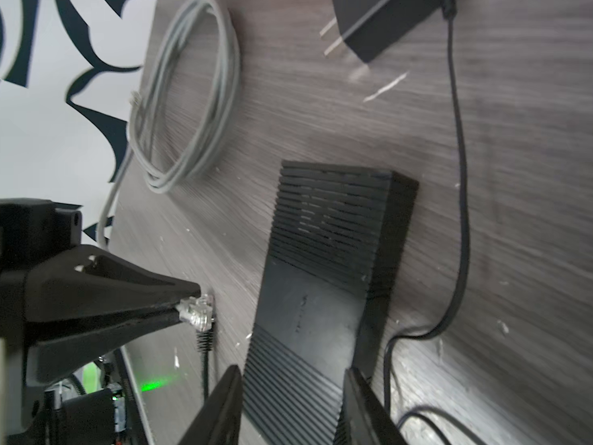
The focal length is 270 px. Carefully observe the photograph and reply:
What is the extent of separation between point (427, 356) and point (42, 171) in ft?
1.981

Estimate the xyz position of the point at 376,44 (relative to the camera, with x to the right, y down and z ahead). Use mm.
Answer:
(40, -84, 139)

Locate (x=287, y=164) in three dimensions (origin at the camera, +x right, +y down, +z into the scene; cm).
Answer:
(-0.5, -2.9, 14.6)

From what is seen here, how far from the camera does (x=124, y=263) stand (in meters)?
0.174

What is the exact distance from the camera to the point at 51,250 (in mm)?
149

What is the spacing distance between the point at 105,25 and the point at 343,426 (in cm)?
58.9

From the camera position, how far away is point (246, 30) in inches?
9.21

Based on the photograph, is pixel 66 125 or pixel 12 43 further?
pixel 66 125

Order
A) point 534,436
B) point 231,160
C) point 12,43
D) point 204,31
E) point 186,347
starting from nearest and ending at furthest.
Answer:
1. point 534,436
2. point 231,160
3. point 186,347
4. point 204,31
5. point 12,43

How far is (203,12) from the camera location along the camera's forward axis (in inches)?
11.28

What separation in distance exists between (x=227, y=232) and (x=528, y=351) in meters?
0.199

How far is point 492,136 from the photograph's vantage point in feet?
0.357

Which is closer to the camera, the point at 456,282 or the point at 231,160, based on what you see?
the point at 456,282

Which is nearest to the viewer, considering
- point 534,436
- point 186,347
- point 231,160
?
point 534,436

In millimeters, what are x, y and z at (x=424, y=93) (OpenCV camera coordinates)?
(60, -56, 128)

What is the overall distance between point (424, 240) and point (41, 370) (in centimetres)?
18.2

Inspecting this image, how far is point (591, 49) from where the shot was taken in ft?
0.303

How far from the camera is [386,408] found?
12.8 cm

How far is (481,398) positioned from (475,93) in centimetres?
11.4

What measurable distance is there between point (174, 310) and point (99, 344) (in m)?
0.038

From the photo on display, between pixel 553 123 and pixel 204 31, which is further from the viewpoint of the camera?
pixel 204 31

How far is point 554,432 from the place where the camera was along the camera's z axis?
90mm

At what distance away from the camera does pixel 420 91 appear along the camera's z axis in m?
0.130
